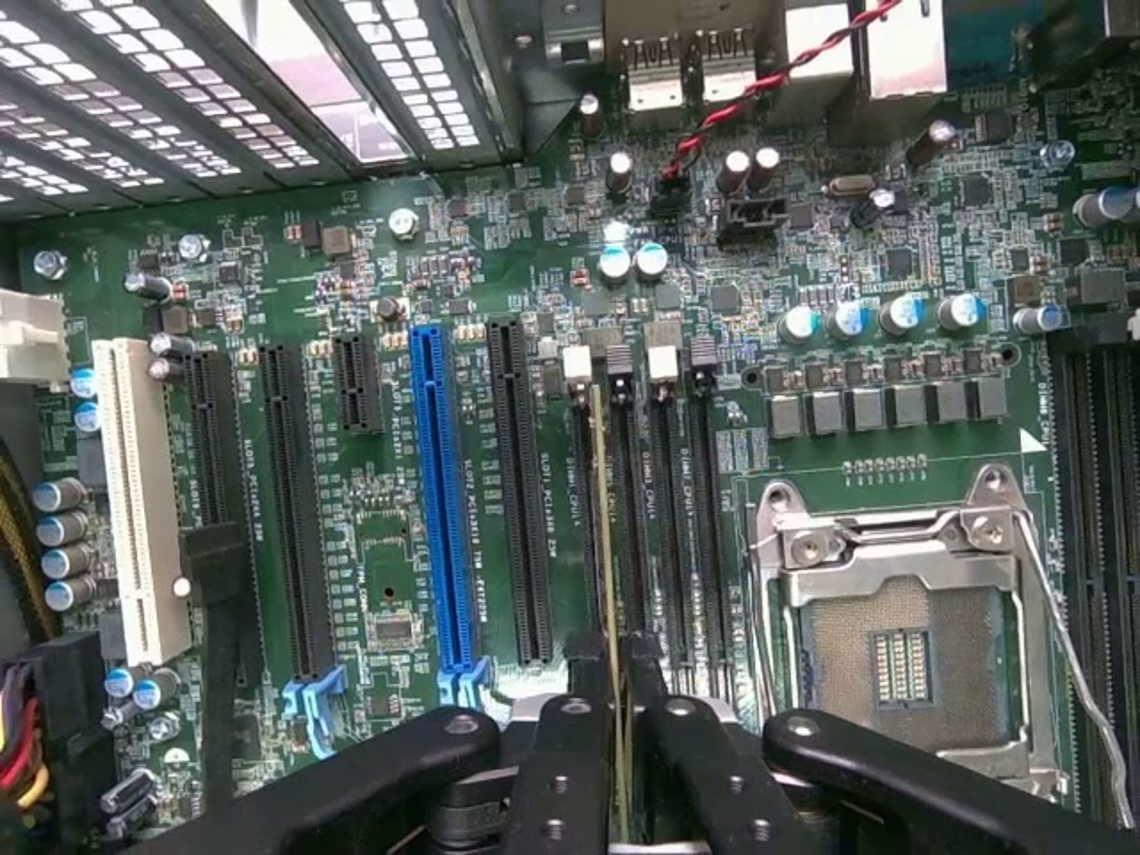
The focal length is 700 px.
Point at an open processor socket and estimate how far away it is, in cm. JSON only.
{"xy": [900, 651], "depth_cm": 18.3}
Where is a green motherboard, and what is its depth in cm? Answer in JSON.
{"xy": [537, 234], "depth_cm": 18.7}
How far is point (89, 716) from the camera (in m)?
0.187
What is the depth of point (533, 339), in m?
0.188
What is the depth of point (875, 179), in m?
0.182
